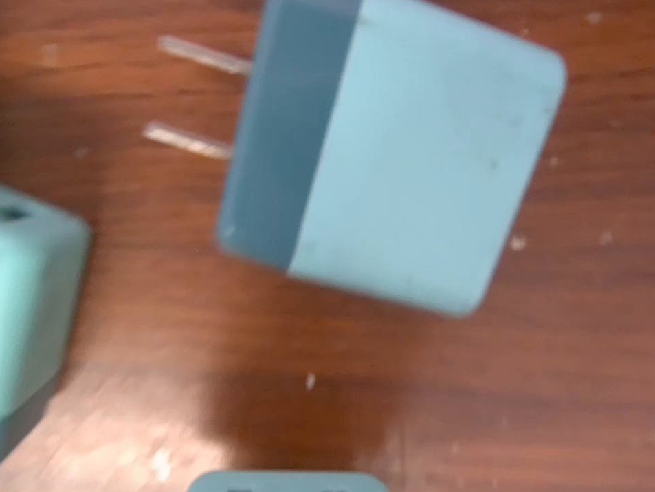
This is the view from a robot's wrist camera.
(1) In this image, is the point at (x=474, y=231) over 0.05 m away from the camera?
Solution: yes
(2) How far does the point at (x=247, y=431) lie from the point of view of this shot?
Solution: 0.107 m
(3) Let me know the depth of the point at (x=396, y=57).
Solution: 0.070 m
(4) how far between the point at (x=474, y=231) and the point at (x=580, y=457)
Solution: 0.073 m
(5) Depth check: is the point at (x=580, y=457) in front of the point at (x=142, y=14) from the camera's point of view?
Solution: no
